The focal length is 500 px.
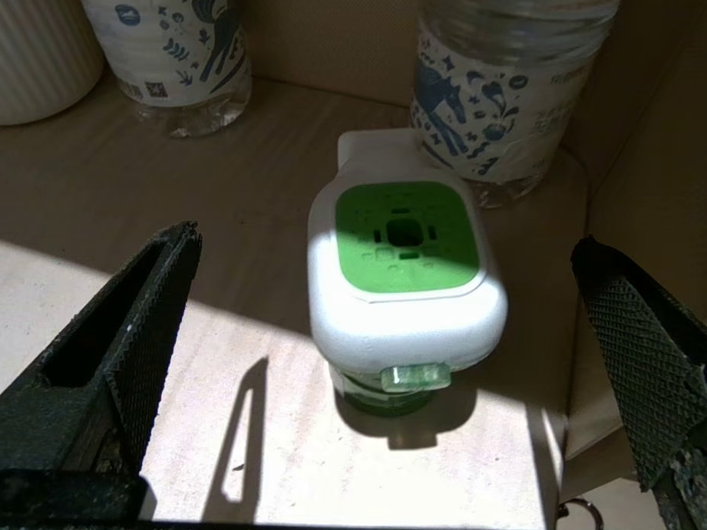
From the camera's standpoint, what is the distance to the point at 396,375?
0.123 metres

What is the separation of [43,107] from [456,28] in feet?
0.750

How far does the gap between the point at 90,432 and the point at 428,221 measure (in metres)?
0.091

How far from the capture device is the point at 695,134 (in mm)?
149

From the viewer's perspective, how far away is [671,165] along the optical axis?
0.160 metres

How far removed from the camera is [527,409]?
0.183 m

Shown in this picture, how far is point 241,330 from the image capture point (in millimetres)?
205

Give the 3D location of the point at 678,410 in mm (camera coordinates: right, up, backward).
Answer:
(51, -23, -78)

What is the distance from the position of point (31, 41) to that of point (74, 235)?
9.9 centimetres

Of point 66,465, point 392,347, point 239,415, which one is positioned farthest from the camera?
point 239,415

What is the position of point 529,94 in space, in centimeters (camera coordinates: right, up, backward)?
(6.3, 6.1, -17.6)

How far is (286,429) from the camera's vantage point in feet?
0.591

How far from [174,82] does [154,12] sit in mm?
34

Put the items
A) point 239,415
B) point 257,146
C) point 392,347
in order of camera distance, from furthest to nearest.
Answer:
point 257,146 > point 239,415 > point 392,347

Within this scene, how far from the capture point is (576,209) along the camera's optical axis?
0.234 meters

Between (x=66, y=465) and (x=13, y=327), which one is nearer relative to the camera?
(x=66, y=465)

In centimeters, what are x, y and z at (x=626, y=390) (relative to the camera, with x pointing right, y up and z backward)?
(5.2, -2.4, -9.4)

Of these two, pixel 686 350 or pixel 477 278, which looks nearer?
pixel 686 350

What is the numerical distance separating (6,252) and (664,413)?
0.266m

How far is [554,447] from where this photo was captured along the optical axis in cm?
17.5

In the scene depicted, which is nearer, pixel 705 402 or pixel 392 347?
pixel 705 402

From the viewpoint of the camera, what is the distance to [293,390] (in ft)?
0.620

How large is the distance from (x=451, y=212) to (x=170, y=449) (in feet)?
0.425
